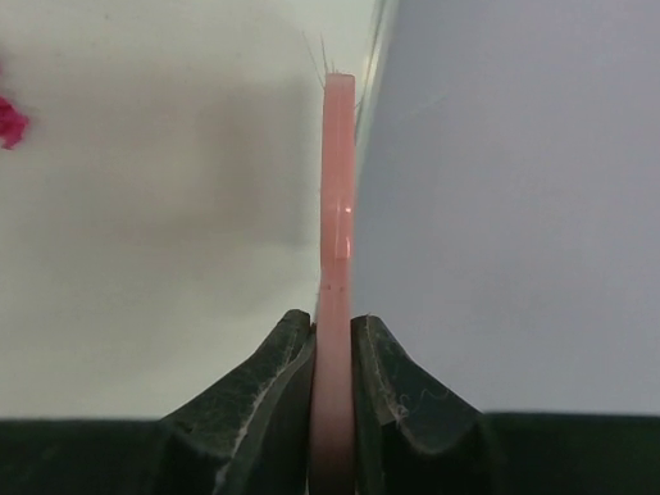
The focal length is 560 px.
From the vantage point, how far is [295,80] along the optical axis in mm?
291

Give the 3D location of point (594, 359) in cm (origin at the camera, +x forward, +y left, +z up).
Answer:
(27.7, -13.3, -5.7)

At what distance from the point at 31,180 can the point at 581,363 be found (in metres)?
0.27

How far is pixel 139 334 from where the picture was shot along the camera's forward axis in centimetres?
27.6

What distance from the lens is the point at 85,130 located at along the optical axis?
0.751 ft

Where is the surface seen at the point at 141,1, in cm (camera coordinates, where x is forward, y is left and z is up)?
(22.8, 7.7, 10.0)

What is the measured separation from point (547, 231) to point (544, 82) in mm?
78

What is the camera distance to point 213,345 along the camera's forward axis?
0.31 meters

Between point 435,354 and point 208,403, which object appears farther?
point 435,354

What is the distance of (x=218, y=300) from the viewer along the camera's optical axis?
30.3cm

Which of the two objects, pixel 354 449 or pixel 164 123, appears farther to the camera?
pixel 164 123

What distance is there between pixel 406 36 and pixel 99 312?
23.5 cm

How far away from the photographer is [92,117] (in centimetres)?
22.9

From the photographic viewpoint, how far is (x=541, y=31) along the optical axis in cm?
28.9

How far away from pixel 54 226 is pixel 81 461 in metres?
0.23

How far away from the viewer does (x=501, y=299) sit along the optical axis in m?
0.31

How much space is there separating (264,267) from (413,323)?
10.8 centimetres

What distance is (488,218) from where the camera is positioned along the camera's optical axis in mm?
317

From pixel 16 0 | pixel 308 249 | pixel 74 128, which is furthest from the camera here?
pixel 308 249

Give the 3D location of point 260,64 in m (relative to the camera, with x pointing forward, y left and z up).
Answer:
(0.274, 0.034, 0.090)

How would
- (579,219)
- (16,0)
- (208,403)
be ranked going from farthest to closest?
(579,219), (16,0), (208,403)

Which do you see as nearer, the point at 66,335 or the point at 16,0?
the point at 16,0

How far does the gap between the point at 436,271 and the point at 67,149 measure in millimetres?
216
